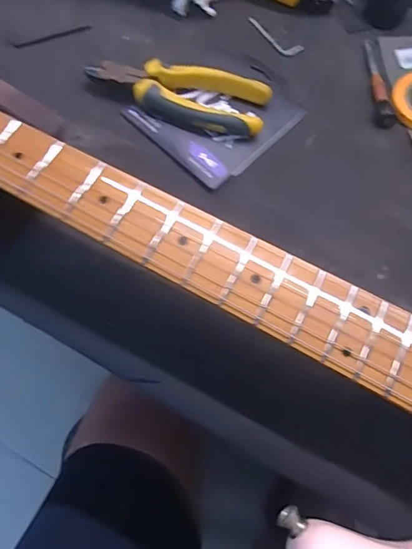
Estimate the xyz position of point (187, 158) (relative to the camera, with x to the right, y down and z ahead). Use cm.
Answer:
(-1.5, -9.3, 35.0)

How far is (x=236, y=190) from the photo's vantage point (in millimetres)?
345

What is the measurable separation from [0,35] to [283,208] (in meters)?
0.29

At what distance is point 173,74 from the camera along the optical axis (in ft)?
1.19

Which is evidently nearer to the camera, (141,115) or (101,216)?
(101,216)

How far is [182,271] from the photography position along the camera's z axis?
0.25 metres

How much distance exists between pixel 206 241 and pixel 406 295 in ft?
0.55

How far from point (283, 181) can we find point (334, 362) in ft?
0.55

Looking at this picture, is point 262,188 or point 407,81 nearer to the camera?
point 262,188

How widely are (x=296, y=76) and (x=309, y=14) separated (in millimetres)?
78

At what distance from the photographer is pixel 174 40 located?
405 mm

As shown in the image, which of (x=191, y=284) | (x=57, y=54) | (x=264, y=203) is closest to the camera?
(x=191, y=284)

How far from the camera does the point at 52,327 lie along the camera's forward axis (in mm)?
307

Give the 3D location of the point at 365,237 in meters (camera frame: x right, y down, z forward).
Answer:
(0.124, -0.029, 0.341)

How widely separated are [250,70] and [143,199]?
20.1 cm

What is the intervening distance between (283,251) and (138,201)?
0.303 ft

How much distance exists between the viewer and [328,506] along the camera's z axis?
0.945ft

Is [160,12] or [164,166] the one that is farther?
[160,12]

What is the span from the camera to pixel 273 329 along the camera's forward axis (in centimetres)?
24.5

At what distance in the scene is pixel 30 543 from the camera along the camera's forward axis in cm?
47.4

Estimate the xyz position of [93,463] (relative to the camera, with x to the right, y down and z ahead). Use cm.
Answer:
(-13.5, 22.7, 52.4)

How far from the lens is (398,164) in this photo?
362 millimetres

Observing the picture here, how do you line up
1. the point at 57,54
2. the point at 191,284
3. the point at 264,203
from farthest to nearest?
the point at 57,54 → the point at 264,203 → the point at 191,284
